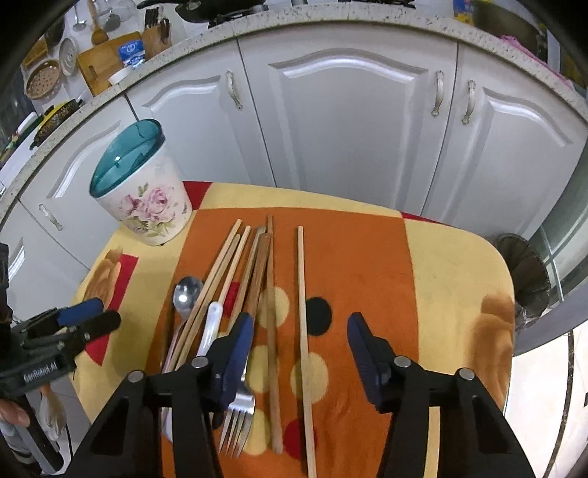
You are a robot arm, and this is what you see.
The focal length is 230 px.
**Is the fork at (239, 416) at less than 240 mm from the camera? (yes/no)**
Yes.

**How far into the scene is the single chopstick at (304, 330), counting from the camera? (in millimetres)**
178 mm.

**How much more distant from the viewpoint is the spot at (303, 223) than the spot at (299, 352)? (in millimetres)**
73 mm.

**Which one's further back, the spot at (224, 278) or the spot at (289, 321)?**
The spot at (224, 278).

**From where this photo was taken, how far away is the spot at (144, 282)? (in millimetres)**
238 mm.

**From this vantage point, how far off is the spot at (212, 405)? (in millimetres)**
63 mm.

